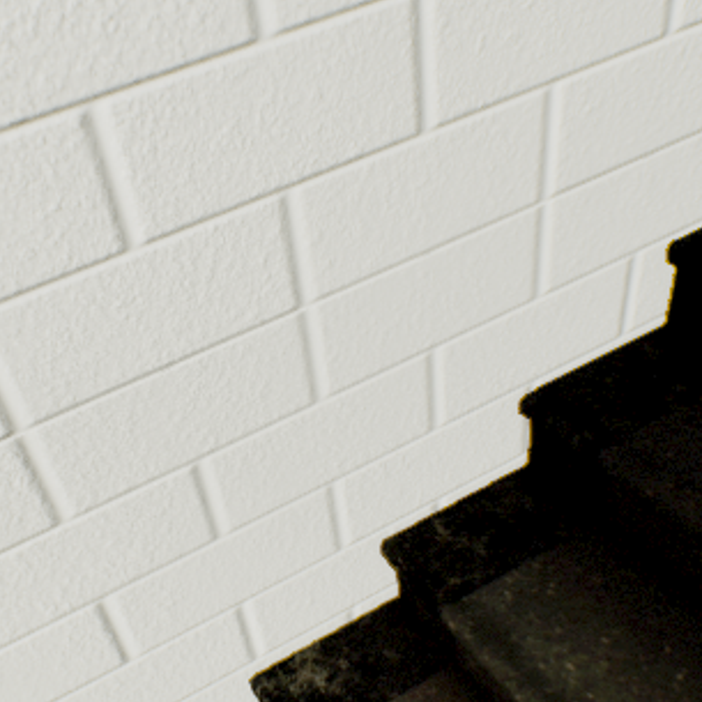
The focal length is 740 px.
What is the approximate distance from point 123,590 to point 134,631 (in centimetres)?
10

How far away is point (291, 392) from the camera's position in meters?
1.05

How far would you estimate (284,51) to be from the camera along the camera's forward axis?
81 centimetres

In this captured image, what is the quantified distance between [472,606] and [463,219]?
1.98 ft

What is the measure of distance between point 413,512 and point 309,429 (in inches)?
13.3

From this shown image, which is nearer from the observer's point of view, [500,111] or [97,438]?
[97,438]

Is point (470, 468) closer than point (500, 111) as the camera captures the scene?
No

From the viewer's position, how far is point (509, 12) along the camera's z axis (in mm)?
965

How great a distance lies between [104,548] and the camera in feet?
3.23

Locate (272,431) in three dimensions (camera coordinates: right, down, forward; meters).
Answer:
(-0.12, 0.12, 1.06)

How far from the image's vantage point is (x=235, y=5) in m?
0.76

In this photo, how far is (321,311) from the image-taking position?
101cm

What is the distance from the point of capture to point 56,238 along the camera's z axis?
2.47 feet

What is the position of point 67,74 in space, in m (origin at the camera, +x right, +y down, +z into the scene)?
(-0.28, -0.27, 0.69)

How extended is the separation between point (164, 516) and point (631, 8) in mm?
922

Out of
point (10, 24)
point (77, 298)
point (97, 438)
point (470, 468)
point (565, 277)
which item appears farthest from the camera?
point (470, 468)

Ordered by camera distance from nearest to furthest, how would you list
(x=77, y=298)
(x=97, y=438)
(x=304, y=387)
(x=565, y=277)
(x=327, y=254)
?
(x=77, y=298), (x=97, y=438), (x=327, y=254), (x=304, y=387), (x=565, y=277)

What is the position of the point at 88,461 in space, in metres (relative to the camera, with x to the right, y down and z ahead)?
(-0.34, 0.14, 0.90)

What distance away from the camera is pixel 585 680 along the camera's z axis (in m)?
1.11

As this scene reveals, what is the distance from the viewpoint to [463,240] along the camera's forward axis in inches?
43.3

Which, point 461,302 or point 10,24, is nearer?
point 10,24

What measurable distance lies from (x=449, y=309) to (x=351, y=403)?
0.20 m

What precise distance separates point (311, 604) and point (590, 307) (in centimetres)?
70
